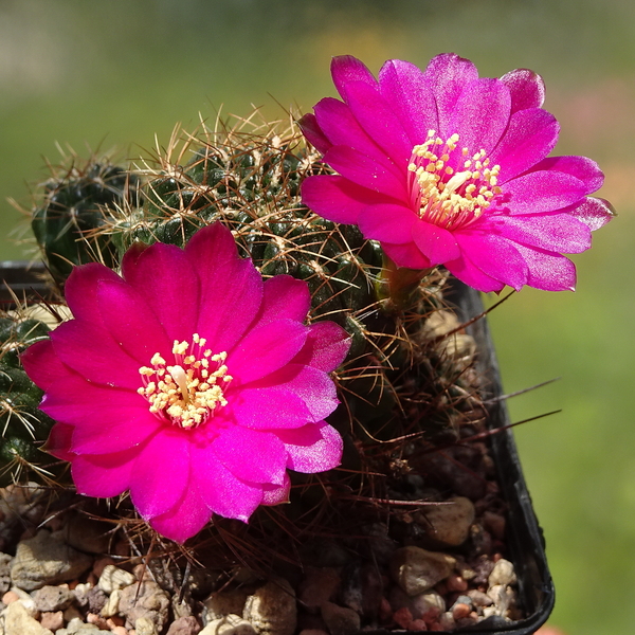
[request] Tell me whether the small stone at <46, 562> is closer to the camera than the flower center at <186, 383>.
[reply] Nope.
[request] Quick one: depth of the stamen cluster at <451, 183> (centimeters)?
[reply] ~16 centimeters.
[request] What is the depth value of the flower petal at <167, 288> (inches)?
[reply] ~6 inches.
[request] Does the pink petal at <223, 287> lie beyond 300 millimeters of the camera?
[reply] Nope.
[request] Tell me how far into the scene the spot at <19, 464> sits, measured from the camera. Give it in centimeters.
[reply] ~17 centimeters.
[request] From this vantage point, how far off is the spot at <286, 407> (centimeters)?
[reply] ~14 centimeters.
